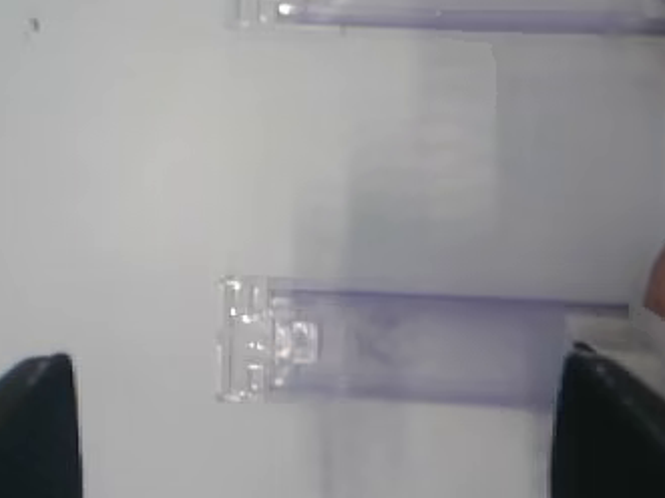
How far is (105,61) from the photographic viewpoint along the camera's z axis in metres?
0.308

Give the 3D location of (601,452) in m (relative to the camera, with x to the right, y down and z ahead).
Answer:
(0.027, 0.021, 0.103)

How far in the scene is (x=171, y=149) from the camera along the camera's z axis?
0.311m

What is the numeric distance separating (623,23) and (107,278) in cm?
18.1

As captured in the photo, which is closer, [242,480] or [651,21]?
[651,21]

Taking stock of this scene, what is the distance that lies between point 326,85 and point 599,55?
8.5 centimetres

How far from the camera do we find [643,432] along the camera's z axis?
0.320 ft

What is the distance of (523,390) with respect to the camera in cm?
31.6

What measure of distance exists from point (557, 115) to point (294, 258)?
9.4 cm

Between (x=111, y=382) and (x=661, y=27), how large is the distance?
206 millimetres

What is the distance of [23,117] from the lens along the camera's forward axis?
311mm

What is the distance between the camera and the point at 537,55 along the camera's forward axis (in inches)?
11.94

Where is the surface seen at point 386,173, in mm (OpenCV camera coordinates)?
(17, -24, 310)

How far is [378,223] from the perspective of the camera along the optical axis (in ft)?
1.023

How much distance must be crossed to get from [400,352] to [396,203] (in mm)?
47

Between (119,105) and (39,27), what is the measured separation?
3.6 cm

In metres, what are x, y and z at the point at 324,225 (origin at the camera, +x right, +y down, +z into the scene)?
(-0.003, -0.007, 0.313)

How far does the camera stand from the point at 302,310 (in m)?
0.316

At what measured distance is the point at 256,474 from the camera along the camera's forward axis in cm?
32.4
